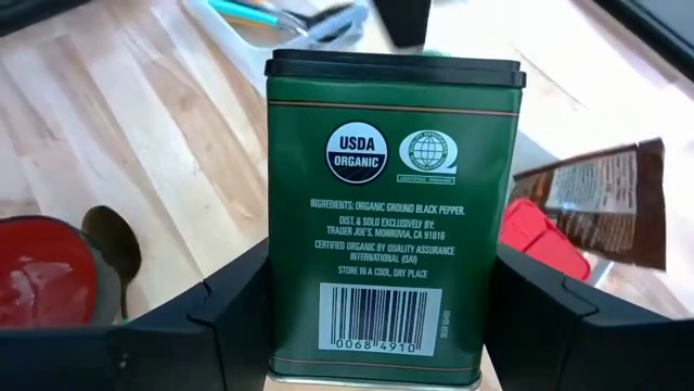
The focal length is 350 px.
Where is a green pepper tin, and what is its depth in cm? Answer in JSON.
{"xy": [392, 125], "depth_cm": 7.4}
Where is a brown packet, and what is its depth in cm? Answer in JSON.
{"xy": [596, 190], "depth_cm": 24.6}
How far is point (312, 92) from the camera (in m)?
0.074
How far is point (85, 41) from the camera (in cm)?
37.6
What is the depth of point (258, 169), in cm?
32.9
